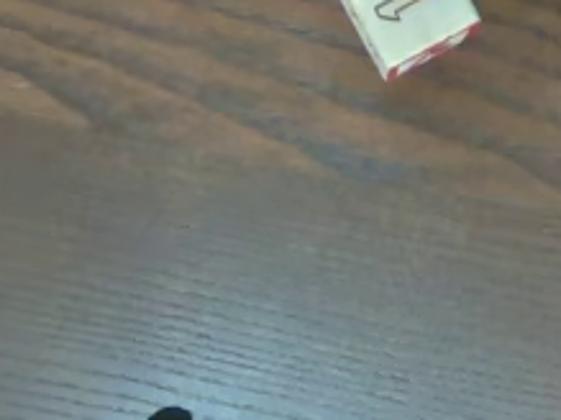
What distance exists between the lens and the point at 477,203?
0.251 meters

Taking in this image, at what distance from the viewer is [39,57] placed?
0.865ft

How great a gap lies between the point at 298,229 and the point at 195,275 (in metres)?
0.034

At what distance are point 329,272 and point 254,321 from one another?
0.027 metres

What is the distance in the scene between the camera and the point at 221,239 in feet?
0.853

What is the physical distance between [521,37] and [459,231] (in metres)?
0.063

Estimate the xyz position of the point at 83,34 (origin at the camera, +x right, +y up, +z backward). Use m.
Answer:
(-0.059, 0.054, -0.262)

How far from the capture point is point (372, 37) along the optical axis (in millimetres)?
223

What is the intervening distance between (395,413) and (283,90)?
0.105 m

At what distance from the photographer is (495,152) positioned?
250mm

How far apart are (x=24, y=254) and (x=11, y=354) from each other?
0.101ft

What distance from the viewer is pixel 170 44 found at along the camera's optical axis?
0.259 m

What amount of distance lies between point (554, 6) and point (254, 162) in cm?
10.4

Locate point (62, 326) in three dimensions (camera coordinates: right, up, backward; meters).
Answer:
(-0.065, -0.035, -0.266)

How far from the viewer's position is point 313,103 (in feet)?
0.837

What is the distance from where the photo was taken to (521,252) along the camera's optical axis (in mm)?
250

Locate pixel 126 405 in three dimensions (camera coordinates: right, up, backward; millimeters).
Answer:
(-46, -59, -265)

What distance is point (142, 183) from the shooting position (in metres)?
0.262
